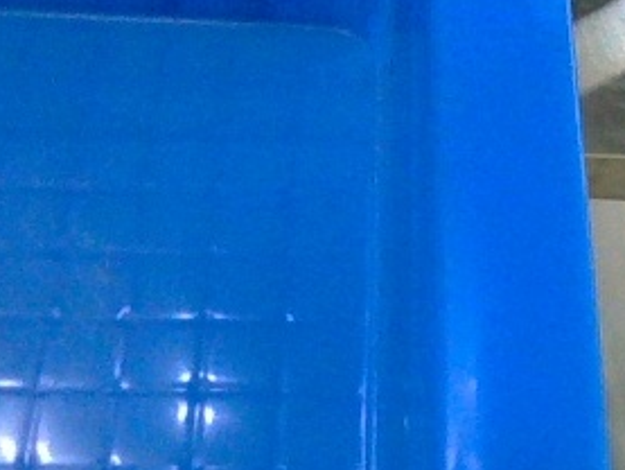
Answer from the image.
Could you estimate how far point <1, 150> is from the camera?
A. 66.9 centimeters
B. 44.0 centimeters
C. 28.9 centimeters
C

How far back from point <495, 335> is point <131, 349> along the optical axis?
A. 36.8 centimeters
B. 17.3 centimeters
B

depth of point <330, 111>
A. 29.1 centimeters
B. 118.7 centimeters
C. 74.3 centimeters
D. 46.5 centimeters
A

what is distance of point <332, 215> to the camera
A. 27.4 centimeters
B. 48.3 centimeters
A

